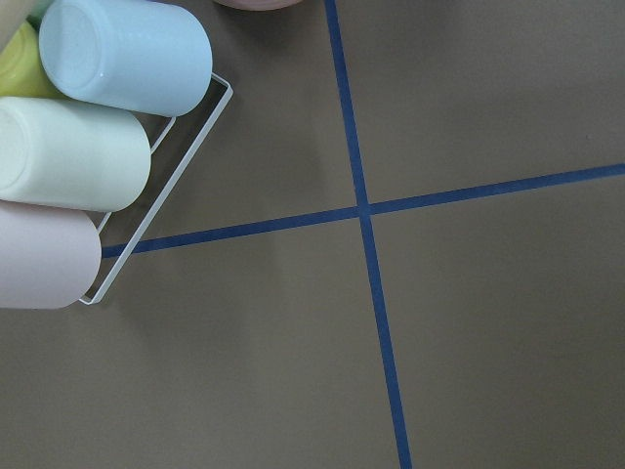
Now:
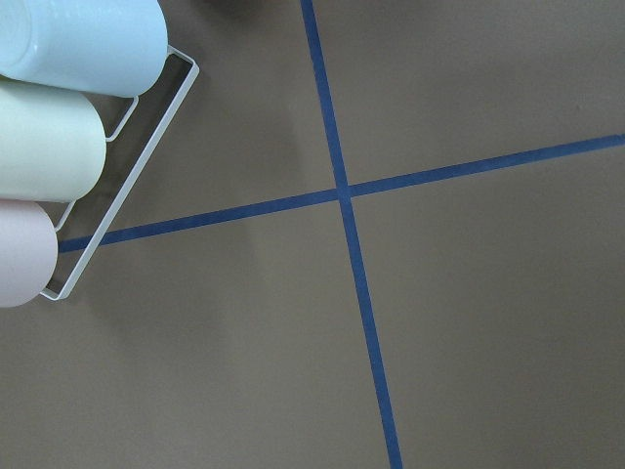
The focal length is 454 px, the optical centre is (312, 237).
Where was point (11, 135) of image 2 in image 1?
[72, 150]
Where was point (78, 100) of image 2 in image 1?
[126, 117]
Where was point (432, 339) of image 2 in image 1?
[444, 352]
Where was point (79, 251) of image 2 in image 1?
[113, 259]
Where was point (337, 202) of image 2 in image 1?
[357, 219]
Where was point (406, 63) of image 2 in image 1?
[426, 92]
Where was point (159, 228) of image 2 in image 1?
[189, 238]
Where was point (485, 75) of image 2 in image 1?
[500, 105]
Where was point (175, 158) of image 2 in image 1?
[206, 174]
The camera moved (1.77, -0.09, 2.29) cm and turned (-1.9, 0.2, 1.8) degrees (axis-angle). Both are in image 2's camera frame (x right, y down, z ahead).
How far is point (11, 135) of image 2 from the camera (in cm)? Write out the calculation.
Match in image 1: (72, 150)
Lens distortion: small
Corrected for the turn = (72, 150) rotated by (1.9, -0.2, -1.8) degrees = (65, 142)
Disparity in x = 65 − 11 = 54 px
Pixels from centre = 65 − 312 = -247 px
Depth = (focal length × move right − pixels from centre × move ahead) ÷ disparity = (454 × 1.77 − (-247) × 2.29) ÷ 54 = (803.58 − (-565.63)) ÷ 54 = 1369.21 ÷ 54 = 25.4 cm
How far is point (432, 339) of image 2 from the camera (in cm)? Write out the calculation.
Match in image 1: (444, 352)
Lens distortion: small
Corrected for the turn = (444, 352) rotated by (1.9, -0.2, -1.8) degrees = (445, 332)
Disparity in x = 445 − 432 = 13 px
Pixels from centre = 445 − 312 = 133 px
Depth = (focal length × move right − pixels from centre × move ahead) ÷ disparity = (454 × 1.77 − 133 × 2.29) ÷ 13 = (803.58 − 304.57) ÷ 13 = 499.01 ÷ 13 = 38.4 cm
